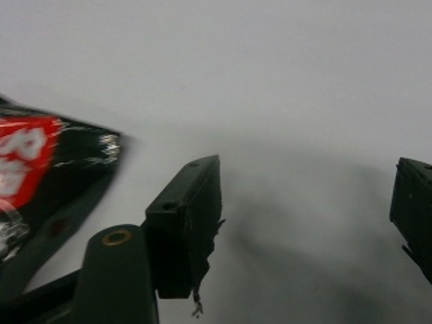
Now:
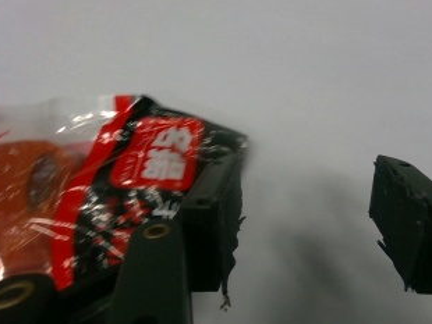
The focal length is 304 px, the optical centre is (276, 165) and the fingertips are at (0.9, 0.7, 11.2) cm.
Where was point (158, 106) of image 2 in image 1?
[6, 104]
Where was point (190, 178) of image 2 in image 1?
[29, 192]
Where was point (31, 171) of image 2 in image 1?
out of view
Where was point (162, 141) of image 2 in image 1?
out of view
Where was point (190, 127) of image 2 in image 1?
[45, 127]
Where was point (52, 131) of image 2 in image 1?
out of view
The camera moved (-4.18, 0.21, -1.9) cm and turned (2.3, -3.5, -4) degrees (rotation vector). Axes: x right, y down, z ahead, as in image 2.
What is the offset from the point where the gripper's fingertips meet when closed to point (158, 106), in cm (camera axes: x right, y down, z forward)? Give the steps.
Same point in image 1: (6, 104)
Lens distortion: small
With the camera's turn undone = (6, 104) rotated by (-2.3, 3.5, 4) degrees = (44, 102)
Disparity in x = 44 - 158 = -114 px
Pixels from centre = 44 - 276 = -232 px
Depth = (focal length * move right - pixels from centre * move ahead) / disparity = (304 * (-4.18) - (-232) * (-1.9)) / (-114) = (-1270.72 - 440.8) / (-114) = -1711.52 / (-114) = 15.0 cm
Right of the camera = (x - centre x) * depth / focal length = (158 - 276) * 15.0 / 304 = -5.8 cm
Down from the camera = (y - centre y) * depth / focal length = (106 - 165) * 15.0 / 304 = -2.9 cm
From the fingertips = (right, down, depth) - fingertips = (-5.8, -2.9, 15.0) - (0.9, 0.7, 11.2) = (-6.7, -3.6, 3.8) cm
Would closing now pinch that exact spot? no
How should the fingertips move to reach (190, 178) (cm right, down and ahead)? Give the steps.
Same point in image 1: (29, 192)
Lens distortion: small
With the camera's turn undone = (29, 192) rotated by (-2.3, 3.5, 4) degrees = (56, 187)
Disparity in x = 56 - 190 = -134 px
Pixels from centre = 56 - 276 = -220 px
Depth = (focal length * move right - pixels from centre * move ahead) / disparity = (304 * (-4.18) - (-220) * (-1.9)) / (-134) = (-1270.72 - 418) / (-134) = -1688.72 / (-134) = 12.6 cm
Right of the camera = (x - centre x) * depth / focal length = (190 - 276) * 12.6 / 304 = -3.6 cm
Down from the camera = (y - centre y) * depth / focal length = (178 - 165) * 12.6 / 304 = 0.5 cm
From the fingertips = (right, down, depth) - fingertips = (-3.6, 0.5, 12.6) - (0.9, 0.7, 11.2) = (-4.5, -0.2, 1.4) cm
Would closing now pinch that exact spot? maybe
